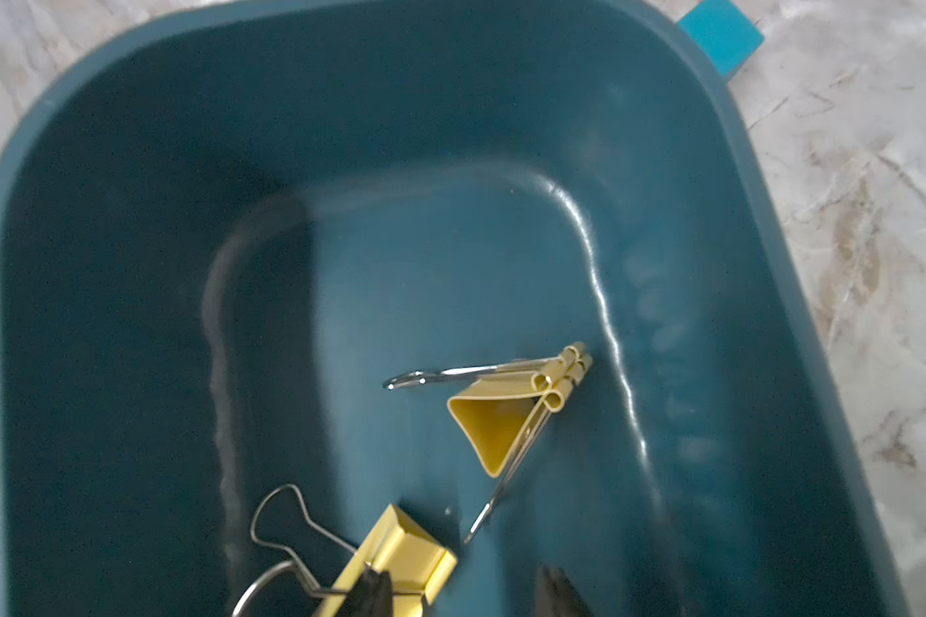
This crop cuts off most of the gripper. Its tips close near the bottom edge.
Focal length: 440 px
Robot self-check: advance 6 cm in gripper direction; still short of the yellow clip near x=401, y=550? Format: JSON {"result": false}
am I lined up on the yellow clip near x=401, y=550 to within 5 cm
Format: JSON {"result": true}
